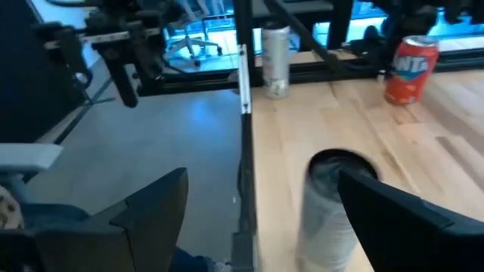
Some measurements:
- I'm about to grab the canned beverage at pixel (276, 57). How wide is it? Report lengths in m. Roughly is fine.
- Best guess: 0.05 m.
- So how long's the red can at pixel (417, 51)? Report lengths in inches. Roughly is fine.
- I'd say 5 in.
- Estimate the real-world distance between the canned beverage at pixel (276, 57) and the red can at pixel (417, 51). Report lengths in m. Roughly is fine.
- I get 0.25 m.
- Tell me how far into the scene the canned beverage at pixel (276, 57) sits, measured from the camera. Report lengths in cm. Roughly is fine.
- Looks like 49 cm.
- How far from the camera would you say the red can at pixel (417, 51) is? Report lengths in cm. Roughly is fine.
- 43 cm, roughly.
